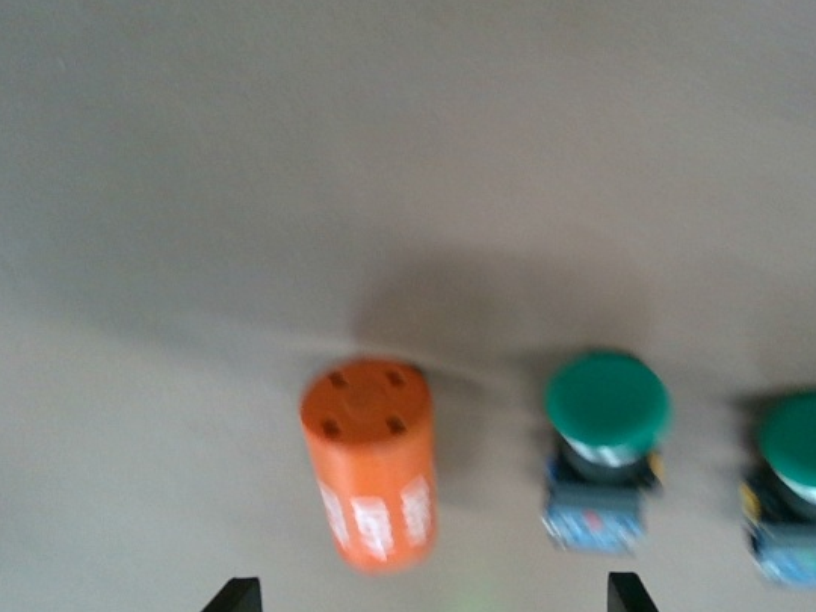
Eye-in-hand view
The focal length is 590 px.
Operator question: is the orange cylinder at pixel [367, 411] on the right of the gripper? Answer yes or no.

No.

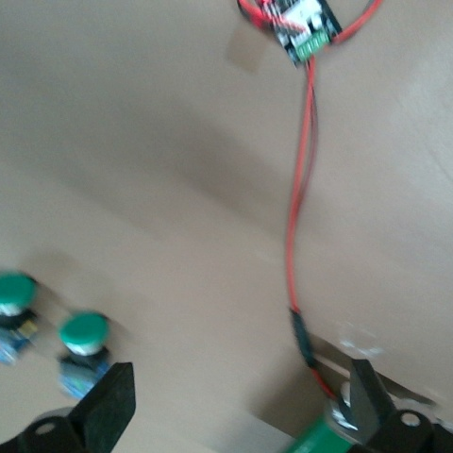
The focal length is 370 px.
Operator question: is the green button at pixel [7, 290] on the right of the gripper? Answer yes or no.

No.

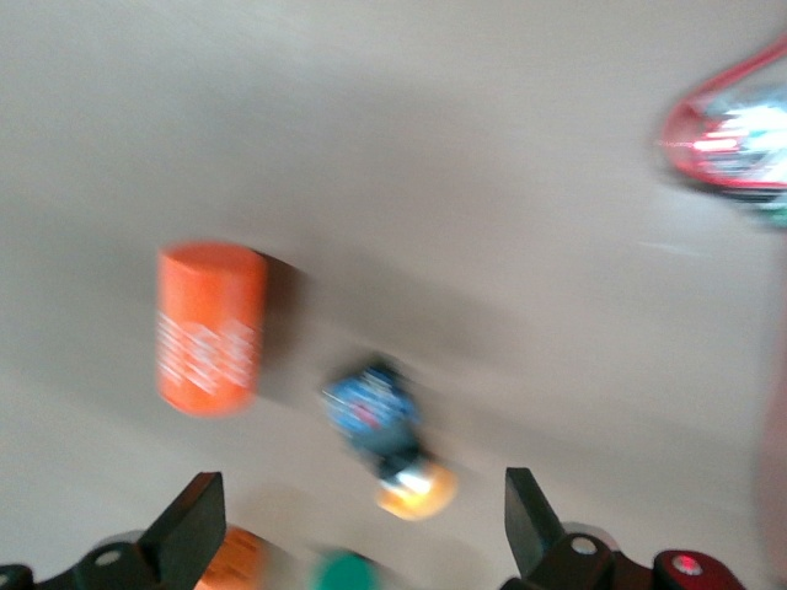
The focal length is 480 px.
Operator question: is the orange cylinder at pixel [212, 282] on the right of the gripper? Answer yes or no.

No.

